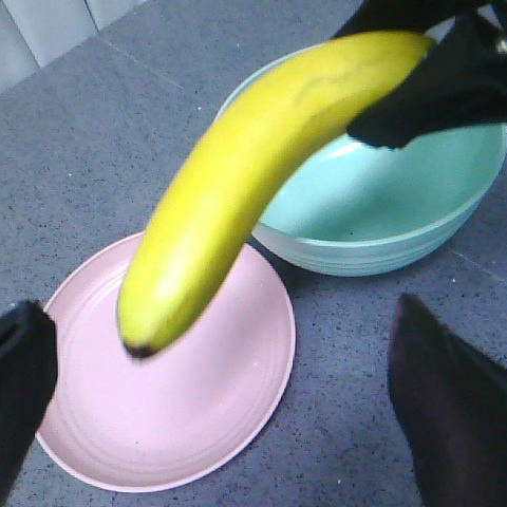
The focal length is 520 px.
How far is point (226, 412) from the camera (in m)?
0.348
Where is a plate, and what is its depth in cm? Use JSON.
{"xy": [131, 425], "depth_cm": 35.6}
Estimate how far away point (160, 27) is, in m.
0.670
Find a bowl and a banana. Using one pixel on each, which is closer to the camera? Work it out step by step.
Bowl: at (363, 210), depth ≈ 41.9 cm
Banana: at (300, 106), depth ≈ 20.1 cm
Depths: 20.1 < 41.9
Answer: banana
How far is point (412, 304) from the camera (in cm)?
10.2
